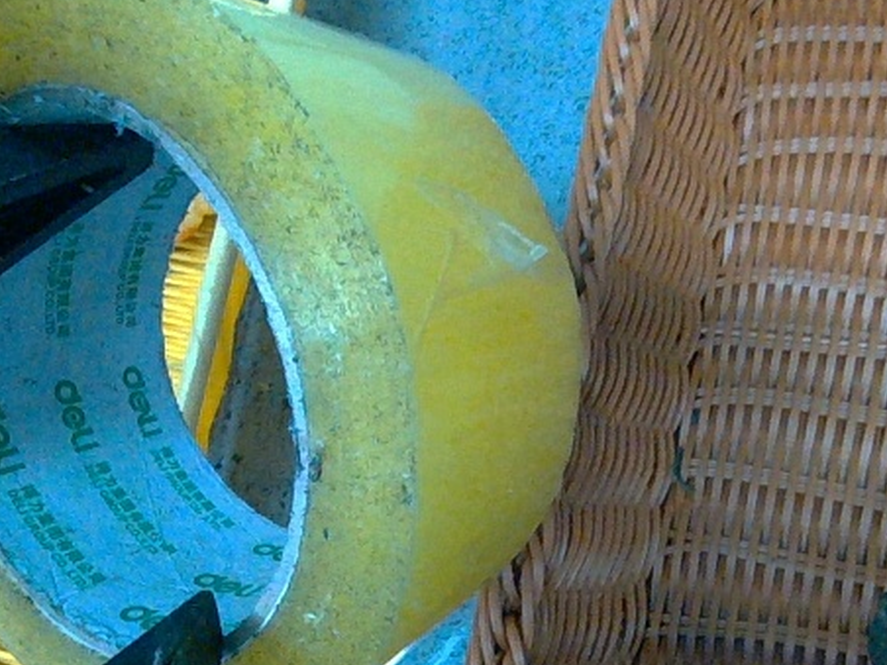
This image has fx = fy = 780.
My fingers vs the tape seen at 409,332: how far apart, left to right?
left by 1.4 centimeters
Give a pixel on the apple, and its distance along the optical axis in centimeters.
This photo doesn't show any apple.
